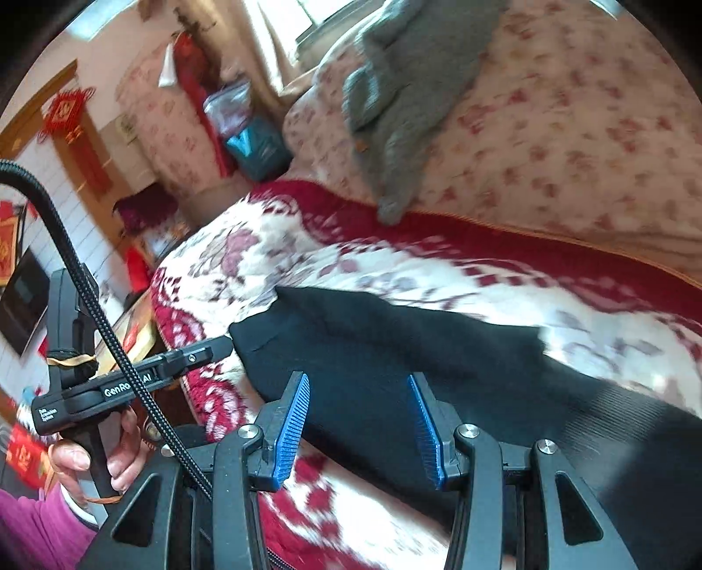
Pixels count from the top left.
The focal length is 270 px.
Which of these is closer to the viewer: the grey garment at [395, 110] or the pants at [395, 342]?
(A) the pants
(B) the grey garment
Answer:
A
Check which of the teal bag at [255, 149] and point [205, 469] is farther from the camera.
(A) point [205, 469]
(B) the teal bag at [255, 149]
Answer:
B
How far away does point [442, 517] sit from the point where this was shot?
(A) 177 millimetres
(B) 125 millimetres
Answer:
B
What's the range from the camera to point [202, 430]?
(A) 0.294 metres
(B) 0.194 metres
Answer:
A
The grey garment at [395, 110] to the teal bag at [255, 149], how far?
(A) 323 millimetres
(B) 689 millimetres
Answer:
B
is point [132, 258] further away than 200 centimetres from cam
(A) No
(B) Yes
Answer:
A
